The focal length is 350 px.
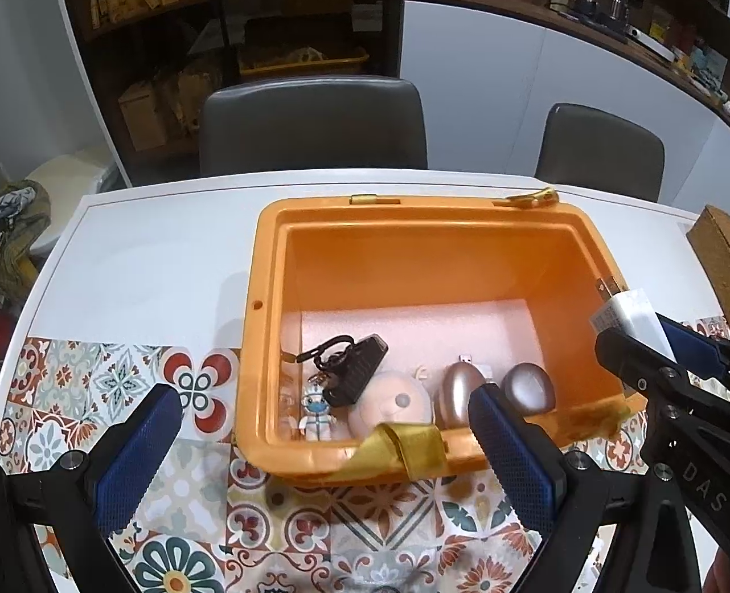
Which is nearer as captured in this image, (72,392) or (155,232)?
(72,392)

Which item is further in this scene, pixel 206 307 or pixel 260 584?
pixel 206 307

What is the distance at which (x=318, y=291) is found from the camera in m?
0.329

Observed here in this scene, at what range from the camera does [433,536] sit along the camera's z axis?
0.252 m

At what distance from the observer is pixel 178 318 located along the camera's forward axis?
35.5 cm

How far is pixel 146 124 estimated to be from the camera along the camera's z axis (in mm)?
845

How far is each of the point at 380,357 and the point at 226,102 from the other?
456mm

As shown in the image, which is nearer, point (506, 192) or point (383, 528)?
point (383, 528)

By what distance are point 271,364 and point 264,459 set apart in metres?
0.059

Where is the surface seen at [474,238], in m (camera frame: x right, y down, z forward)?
(0.094, -0.049, 0.289)

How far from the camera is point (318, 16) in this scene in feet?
2.931

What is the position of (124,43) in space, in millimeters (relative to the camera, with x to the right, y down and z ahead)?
(-722, -799, 680)

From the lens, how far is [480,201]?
0.273 meters

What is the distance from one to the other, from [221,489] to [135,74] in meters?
1.211

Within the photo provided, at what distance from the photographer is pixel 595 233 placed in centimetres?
26.6

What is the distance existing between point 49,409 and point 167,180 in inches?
36.70

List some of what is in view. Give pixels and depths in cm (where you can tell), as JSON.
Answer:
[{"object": "white table", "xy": [147, 253], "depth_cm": 40.7}, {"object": "patterned tile mat", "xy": [273, 556], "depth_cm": 23.2}, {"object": "ring", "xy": [352, 365]}, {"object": "white two-prong wall charger", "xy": [631, 316]}, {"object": "open orange plastic box", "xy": [267, 293], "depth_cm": 21.1}]

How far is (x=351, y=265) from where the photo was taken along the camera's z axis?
30.3 centimetres
